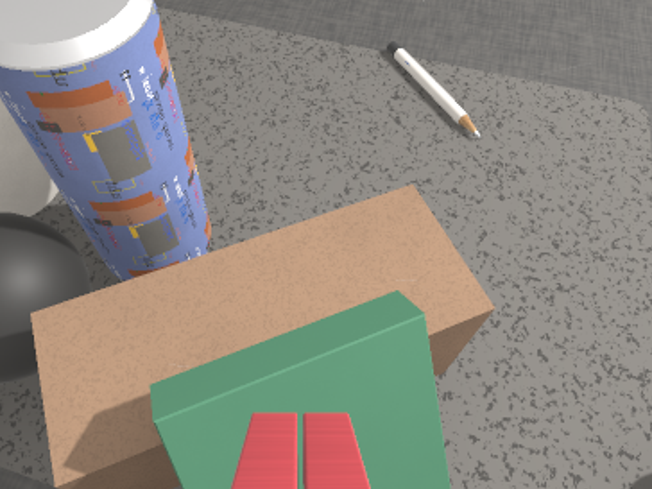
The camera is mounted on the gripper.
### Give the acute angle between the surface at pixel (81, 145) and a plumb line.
approx. 0 degrees

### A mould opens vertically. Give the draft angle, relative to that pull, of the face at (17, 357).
approx. 12 degrees

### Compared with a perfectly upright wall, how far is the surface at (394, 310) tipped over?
approx. 54 degrees

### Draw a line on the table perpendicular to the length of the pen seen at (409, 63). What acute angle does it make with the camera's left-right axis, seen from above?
approx. 35 degrees

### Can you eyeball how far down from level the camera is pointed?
approx. 59 degrees

